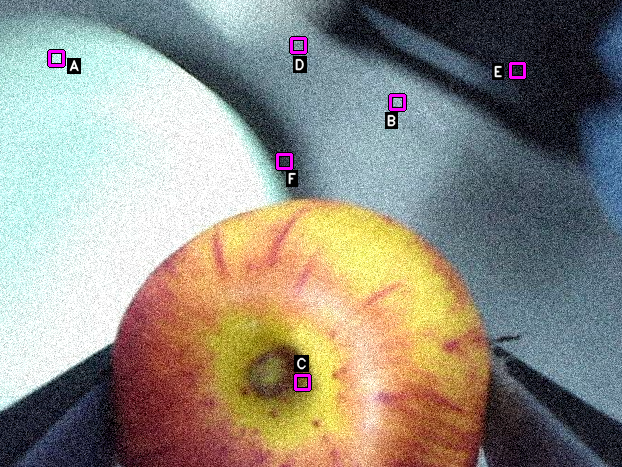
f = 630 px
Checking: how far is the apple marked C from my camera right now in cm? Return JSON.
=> {"answer_cm": 10.3}
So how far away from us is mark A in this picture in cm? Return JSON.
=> {"answer_cm": 27.4}
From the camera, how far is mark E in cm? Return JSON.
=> {"answer_cm": 24.6}
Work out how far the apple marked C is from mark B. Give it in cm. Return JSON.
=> {"answer_cm": 18.5}
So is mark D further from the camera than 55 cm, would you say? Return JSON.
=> {"answer": false}
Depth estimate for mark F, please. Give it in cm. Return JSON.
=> {"answer_cm": 27.3}
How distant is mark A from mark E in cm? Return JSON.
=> {"answer_cm": 19.3}
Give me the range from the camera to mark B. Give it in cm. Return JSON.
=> {"answer_cm": 26.6}
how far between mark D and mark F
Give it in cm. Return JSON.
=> {"answer_cm": 5.1}
